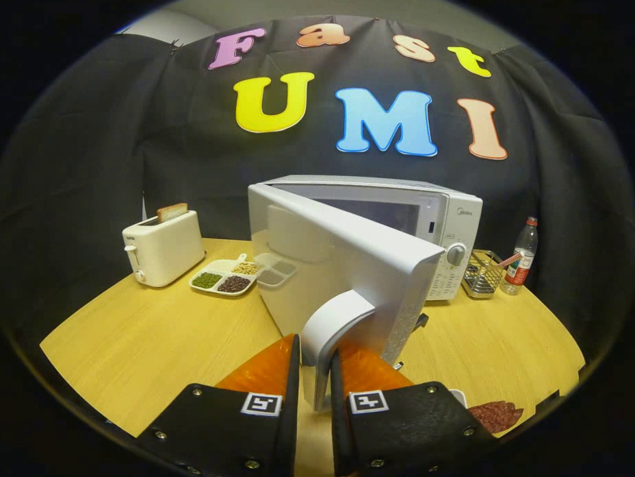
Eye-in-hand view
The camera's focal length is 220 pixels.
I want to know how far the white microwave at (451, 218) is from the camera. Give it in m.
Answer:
0.32
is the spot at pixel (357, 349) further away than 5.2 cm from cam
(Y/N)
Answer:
Y
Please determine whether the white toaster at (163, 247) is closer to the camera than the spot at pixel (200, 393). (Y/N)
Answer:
N
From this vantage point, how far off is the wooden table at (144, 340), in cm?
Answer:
26
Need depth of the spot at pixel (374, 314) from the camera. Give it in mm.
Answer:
112
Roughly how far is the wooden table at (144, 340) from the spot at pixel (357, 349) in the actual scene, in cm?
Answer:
39
